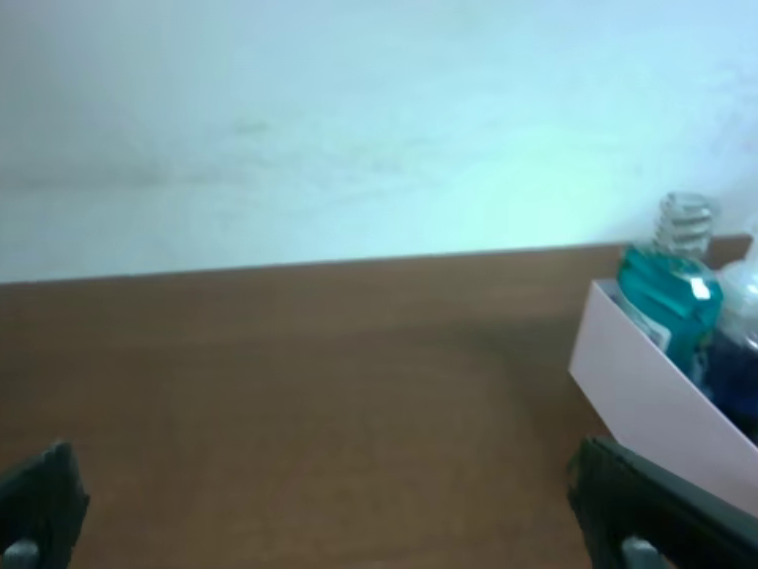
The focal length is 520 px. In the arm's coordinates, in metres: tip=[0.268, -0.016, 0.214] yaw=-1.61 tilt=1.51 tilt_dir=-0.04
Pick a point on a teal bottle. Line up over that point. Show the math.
Teal bottle: at (668, 296)
Spot straight below the gripper: below the image
Error right in the image ≈ 0.217 m
Error up in the image ≈ 0.224 m
Image right, in the arm's axes = (cos(yaw), sin(yaw)) = (cos(-1.61), sin(-1.61)) = (-0.039, -0.999)
Image up, in the arm's axes = (-sin(yaw), cos(yaw)) = (0.999, -0.039)
Move = error right · image right + error up · image up = 0.217 · (-0.039, -0.999) + 0.224 · (0.999, -0.039) = (0.215, -0.226) m
Goal = tip + move = (0.268, -0.016) + (0.215, -0.226) = (0.483, -0.242) m
Length of the move = √(0.215² + (-0.226)²) = 0.312 m
Already lined up (within 0.02 m)? 0.312 ≥ 0.02, so no
